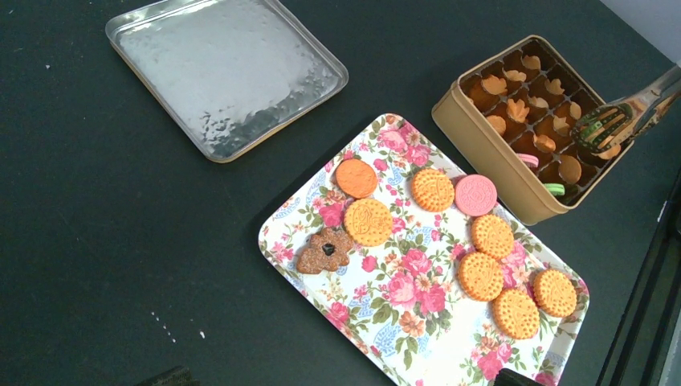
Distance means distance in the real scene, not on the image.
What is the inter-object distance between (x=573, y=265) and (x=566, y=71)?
0.788 feet

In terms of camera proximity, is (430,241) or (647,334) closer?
(430,241)

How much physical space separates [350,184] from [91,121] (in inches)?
9.53

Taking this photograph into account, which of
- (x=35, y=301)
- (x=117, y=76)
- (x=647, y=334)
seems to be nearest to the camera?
(x=35, y=301)

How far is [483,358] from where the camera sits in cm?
32.2

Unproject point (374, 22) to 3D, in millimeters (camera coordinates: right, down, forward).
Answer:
(41, -225, 452)

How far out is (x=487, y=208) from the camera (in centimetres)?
37.0

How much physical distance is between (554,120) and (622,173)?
16.4 cm

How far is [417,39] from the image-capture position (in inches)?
18.15

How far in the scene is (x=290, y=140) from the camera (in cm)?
35.6

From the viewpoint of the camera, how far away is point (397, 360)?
301 mm

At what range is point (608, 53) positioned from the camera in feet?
1.873

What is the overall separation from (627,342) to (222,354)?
1.364 ft

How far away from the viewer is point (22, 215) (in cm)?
27.0

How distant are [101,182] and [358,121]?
251mm

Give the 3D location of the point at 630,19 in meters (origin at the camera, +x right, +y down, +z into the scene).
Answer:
(0.542, -0.331, 0.652)

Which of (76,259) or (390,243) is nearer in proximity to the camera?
(76,259)

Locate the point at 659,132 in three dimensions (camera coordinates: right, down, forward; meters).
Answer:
(0.485, -0.097, 0.530)

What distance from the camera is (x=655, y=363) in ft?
1.222

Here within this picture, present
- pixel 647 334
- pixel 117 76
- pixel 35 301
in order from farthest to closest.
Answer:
pixel 647 334 > pixel 117 76 > pixel 35 301

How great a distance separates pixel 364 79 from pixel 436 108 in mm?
90

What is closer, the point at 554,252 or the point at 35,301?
the point at 35,301

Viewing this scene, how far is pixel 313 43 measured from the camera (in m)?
0.404
